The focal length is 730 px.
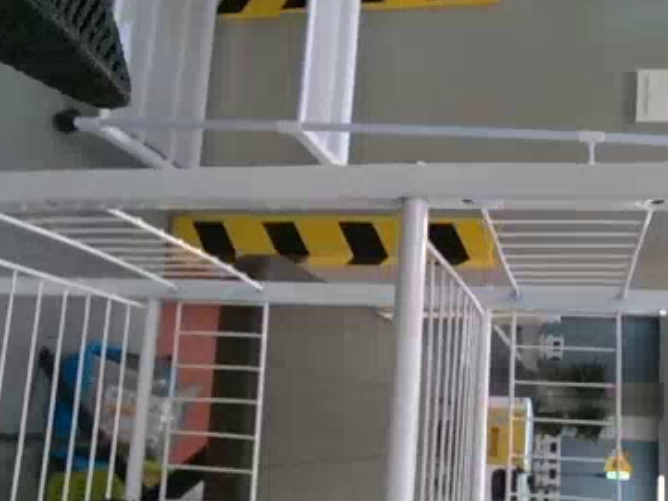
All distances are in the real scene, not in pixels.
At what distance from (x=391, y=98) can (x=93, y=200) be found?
1471mm

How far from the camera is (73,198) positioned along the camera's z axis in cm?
35.1

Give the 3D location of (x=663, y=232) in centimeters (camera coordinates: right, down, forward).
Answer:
(69.0, -4.1, 145.8)

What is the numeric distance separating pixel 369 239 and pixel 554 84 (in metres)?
0.548

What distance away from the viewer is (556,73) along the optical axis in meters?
1.632

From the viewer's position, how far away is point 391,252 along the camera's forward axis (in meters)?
1.632

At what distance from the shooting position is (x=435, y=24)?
176.9cm

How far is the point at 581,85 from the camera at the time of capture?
160.3 centimetres

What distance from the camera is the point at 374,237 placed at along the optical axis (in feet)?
5.443

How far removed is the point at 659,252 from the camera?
1454 millimetres

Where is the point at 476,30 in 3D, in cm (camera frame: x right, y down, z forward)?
(34.0, -52.0, 172.9)

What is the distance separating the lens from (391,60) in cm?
178.6

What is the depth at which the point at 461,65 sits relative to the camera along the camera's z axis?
1.718 meters

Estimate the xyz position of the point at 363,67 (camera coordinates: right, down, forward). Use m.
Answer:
(0.077, -0.443, 1.806)
